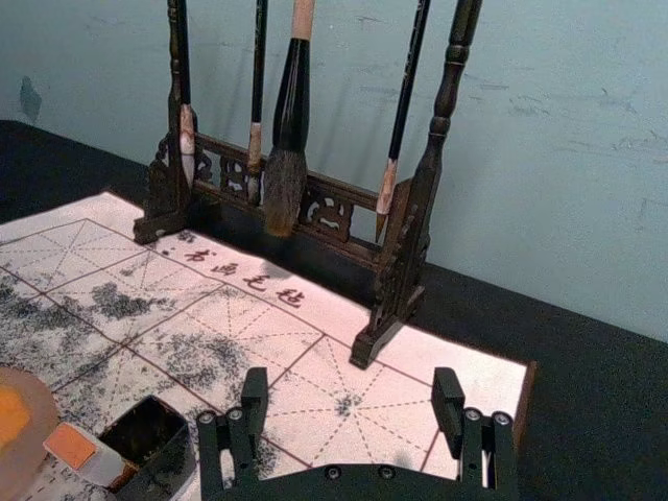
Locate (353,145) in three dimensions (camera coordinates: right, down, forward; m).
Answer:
(0.023, -0.111, 0.433)

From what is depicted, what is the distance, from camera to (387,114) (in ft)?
1.327

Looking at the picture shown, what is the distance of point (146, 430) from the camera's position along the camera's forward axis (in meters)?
0.198

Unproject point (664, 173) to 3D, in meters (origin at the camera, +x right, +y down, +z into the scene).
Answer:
(0.260, -0.060, 0.318)

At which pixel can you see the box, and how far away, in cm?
(166, 459), 17.9 cm

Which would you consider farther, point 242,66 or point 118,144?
point 118,144

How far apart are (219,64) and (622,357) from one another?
0.499 metres

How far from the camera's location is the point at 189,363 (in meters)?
0.274

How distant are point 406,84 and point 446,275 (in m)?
0.223

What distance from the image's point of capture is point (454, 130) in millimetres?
381

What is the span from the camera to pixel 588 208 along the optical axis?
35.0 cm

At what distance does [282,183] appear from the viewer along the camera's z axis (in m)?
0.300

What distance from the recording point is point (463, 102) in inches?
14.59

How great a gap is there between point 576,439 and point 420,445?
0.100m

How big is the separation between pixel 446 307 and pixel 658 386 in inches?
6.32

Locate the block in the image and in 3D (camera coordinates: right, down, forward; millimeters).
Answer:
(93, 457), at (-87, 76, 149)

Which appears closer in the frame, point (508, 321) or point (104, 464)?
point (104, 464)

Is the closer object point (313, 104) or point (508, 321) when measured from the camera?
point (508, 321)

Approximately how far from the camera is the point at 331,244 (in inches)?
12.96
